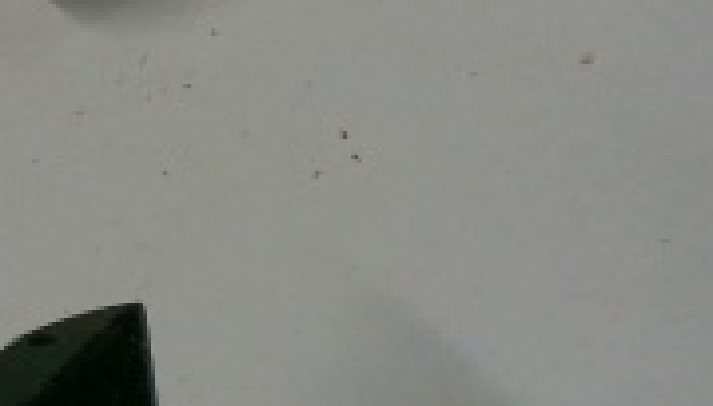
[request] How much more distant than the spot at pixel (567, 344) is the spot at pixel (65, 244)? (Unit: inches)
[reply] by 1.7 inches
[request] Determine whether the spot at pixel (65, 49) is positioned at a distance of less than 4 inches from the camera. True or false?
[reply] False
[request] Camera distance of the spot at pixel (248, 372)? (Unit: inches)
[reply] Approximately 5.2 inches.
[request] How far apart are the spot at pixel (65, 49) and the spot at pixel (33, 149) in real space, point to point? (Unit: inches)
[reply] Somewhere around 1.1 inches.
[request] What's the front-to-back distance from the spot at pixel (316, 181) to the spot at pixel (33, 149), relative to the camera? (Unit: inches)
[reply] Roughly 1.1 inches.
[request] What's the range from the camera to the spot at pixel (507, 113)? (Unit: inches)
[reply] I'd say 5.7 inches.
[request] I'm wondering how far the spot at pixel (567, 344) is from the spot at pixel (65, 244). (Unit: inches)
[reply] About 3.6 inches, straight-line.
